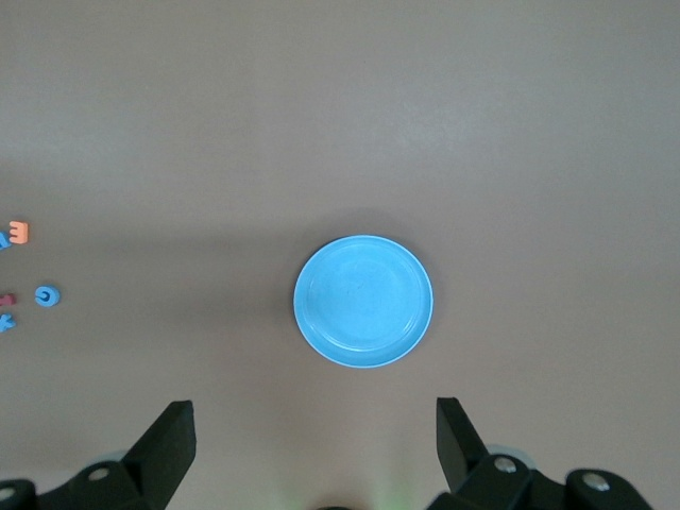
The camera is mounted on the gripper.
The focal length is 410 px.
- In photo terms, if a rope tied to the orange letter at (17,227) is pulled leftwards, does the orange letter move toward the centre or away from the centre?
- away from the centre
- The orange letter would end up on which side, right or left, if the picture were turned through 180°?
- right
